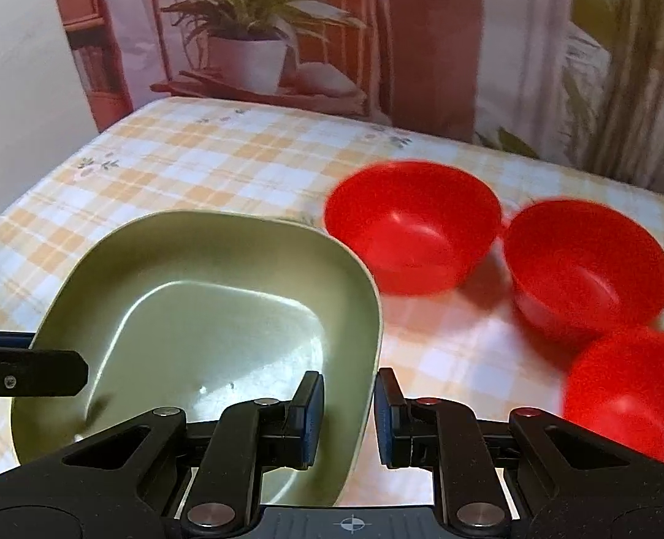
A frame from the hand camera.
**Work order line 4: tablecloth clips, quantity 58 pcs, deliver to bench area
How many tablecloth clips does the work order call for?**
The work order calls for 58 pcs.

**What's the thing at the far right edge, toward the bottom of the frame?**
It's a red bowl, partly cut off by the edge of the picture.

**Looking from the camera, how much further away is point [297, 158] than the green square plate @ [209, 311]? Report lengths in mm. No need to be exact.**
I'd say 260 mm.

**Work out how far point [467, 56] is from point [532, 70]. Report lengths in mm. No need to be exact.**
Around 76 mm.

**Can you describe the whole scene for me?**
A table with an orange and white checked, floral cloth holds a shiny green squarish dish and three red bowls. A black two-finger gripper reaches in from the bottom with the dish's rim between its fingers. Behind the table is a backdrop showing a potted plant and curtains.

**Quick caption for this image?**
A black gripper is at the rim of a green dish on a checked tablecloth, with red bowls nearby.

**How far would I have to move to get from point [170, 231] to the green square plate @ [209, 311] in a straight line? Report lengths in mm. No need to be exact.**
About 41 mm apart.

